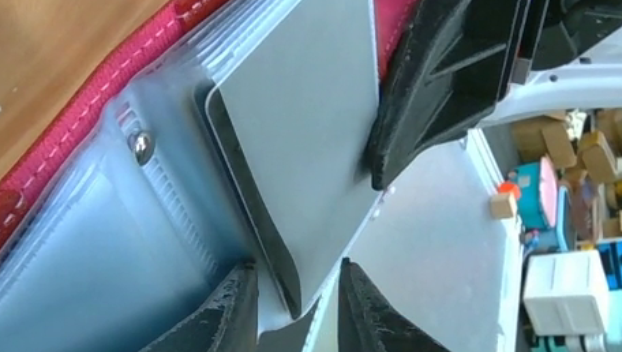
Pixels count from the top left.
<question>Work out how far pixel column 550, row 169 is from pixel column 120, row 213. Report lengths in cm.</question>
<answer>roughly 434.3 centimeters</answer>
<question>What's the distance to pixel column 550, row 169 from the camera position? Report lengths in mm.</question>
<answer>roughly 4105 millimeters</answer>
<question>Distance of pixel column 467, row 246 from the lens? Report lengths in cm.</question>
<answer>roughly 77.0 centimeters</answer>
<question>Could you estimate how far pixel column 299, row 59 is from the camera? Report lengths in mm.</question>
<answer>roughly 123 millimeters</answer>
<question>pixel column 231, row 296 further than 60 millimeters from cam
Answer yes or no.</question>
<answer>yes</answer>
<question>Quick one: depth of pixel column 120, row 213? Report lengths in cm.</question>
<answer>roughly 10.5 centimeters</answer>
